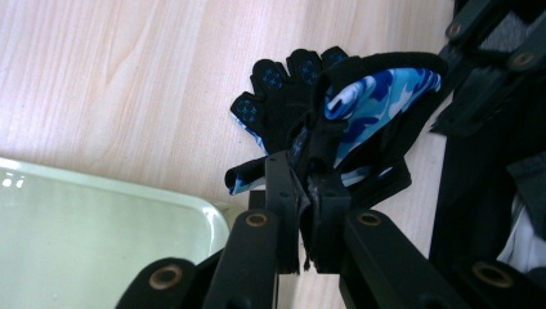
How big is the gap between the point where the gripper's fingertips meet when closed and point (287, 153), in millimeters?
12

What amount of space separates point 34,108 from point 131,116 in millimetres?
95

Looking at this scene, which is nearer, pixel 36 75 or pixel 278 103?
pixel 278 103

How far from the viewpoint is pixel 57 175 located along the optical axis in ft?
0.476

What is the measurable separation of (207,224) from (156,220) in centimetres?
4.1

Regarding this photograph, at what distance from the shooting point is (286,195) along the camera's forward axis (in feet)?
0.272

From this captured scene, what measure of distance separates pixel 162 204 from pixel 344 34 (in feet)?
0.605

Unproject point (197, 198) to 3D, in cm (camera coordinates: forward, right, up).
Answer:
(12.0, -3.2, -1.9)

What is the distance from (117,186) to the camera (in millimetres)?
128

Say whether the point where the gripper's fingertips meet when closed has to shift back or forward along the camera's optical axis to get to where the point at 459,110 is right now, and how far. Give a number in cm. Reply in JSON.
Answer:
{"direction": "forward", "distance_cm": 2.6}

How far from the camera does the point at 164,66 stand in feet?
0.734

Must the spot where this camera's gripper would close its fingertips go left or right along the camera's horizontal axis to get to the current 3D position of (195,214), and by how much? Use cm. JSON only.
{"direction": "left", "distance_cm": 6.7}

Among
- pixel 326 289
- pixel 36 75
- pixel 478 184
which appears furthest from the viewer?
pixel 478 184

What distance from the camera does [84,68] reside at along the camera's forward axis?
9.28 inches

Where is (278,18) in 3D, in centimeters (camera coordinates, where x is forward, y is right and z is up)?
(21.3, 0.4, 10.4)

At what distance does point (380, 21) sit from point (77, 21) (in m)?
0.252

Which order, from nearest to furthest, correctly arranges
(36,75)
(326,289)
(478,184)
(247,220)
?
(247,220) < (326,289) < (36,75) < (478,184)

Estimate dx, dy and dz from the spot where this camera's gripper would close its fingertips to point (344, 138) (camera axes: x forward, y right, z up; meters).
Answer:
(-0.007, 0.017, 0.014)

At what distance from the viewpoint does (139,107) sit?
0.732 feet

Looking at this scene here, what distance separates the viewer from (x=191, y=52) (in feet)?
0.726

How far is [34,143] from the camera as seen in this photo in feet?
0.773

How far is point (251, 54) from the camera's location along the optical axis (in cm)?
21.3

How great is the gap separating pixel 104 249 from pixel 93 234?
15 mm

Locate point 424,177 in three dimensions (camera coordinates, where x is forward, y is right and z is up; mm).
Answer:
(185, 100, -15)

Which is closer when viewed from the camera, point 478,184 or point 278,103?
point 278,103

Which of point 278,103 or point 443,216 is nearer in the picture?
point 278,103

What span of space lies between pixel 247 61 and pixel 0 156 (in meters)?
0.228
